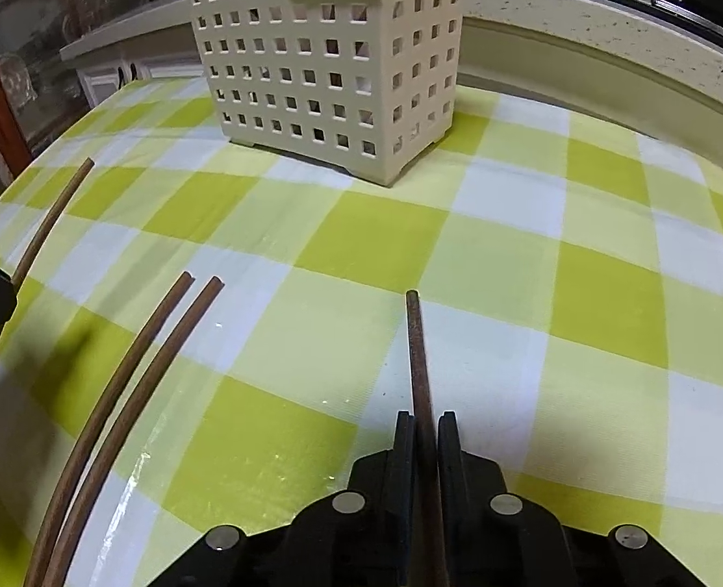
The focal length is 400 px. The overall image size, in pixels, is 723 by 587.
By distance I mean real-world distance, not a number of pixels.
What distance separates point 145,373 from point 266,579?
11.8 centimetres

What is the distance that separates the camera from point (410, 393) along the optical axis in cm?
13.7

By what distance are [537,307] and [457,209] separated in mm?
68

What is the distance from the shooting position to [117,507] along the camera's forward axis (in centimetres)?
11.7

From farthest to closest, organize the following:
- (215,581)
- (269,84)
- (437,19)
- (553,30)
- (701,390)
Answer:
(553,30)
(269,84)
(437,19)
(701,390)
(215,581)

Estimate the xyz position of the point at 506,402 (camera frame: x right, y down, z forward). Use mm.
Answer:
(50, 38, 130)

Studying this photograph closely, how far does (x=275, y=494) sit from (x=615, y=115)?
36.0 cm

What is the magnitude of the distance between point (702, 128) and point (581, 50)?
0.392 ft

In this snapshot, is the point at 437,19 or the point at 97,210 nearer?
the point at 437,19

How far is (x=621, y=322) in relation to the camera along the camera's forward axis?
145 millimetres

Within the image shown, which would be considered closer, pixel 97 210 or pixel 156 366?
pixel 156 366

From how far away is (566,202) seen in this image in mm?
195

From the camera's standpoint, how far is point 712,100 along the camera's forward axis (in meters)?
0.193

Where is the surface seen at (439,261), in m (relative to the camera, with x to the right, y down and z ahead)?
(0.034, -0.014, 0.174)

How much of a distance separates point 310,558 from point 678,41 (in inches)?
13.83

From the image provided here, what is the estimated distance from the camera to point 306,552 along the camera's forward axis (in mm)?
63

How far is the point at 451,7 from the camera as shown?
0.165 m

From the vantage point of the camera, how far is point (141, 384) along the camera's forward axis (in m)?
0.150

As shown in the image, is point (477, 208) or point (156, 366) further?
point (477, 208)

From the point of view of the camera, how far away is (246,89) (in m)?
0.214

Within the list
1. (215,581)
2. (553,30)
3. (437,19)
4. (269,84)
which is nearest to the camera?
(215,581)

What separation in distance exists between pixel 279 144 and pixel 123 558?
0.229 m

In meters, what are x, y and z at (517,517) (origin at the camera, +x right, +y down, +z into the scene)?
(0.031, 0.046, 0.068)
